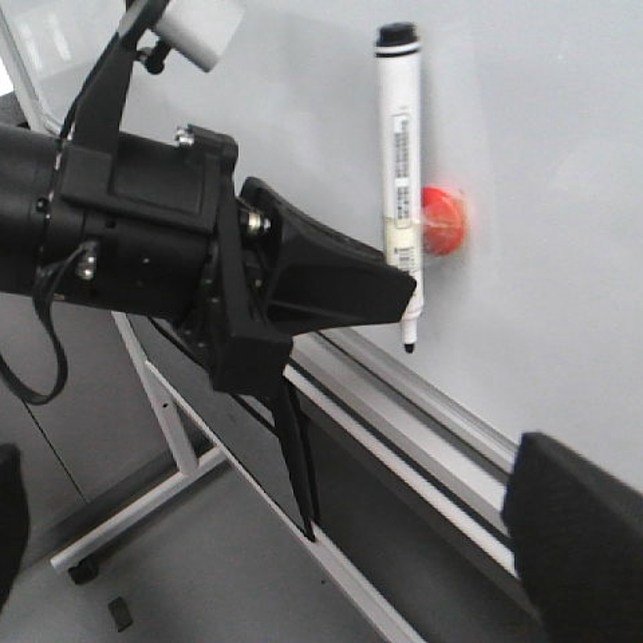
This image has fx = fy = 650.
Laterally, the white marker at [397, 50] lies away from the gripper tips by 1.8 in right.
Ignoring sideways offset, the white marker at [397, 50] is ahead of the fingertips along the tool axis by 6.0 in.
To be in line with the large glossy grey-white whiteboard at [560, 103], the fingertips should slide 3.6 in right.
The forward offset of the large glossy grey-white whiteboard at [560, 103] from the gripper's fingertips along the approach axis is 4.6 in.
